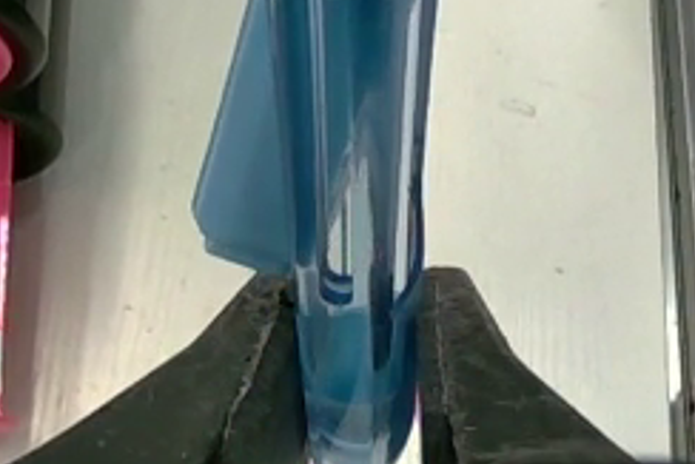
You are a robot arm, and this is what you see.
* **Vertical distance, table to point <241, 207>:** 10.7in.
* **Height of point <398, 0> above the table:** 11.7in.
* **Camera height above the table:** 14.5in.
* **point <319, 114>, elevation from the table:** 11.3in.
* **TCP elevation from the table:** 9.0in.
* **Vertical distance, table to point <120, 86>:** 0.0in.
